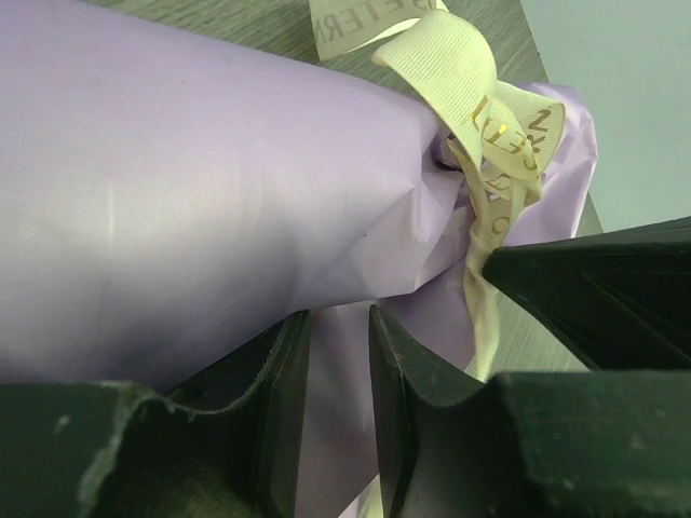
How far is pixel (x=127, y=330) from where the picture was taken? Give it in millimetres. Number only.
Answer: 81
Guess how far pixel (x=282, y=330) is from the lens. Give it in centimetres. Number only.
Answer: 11.4
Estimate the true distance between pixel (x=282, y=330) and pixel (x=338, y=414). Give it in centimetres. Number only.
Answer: 5.3
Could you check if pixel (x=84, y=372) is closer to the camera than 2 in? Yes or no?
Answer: No
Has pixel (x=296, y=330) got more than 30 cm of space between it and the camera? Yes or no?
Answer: No
